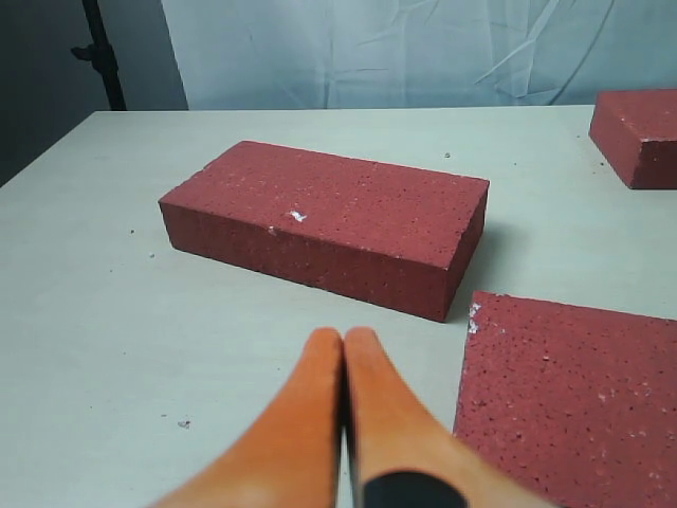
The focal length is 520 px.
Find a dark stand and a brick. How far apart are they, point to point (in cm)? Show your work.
Dark stand: pixel (99, 53), depth ~ 71.1 cm
Brick: pixel (379, 233), depth ~ 36.4 cm
Gap across the image ~ 42.5 cm
Depth gap = 71.1 - 36.4 = 34.7 cm
Total distance = sqrt(gap across the image**2 + depth gap**2) = sqrt(42.5**2 + 34.7**2) = 54.9 cm
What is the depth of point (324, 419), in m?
0.079
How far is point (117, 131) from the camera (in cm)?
66.0
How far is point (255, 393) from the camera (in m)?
0.318
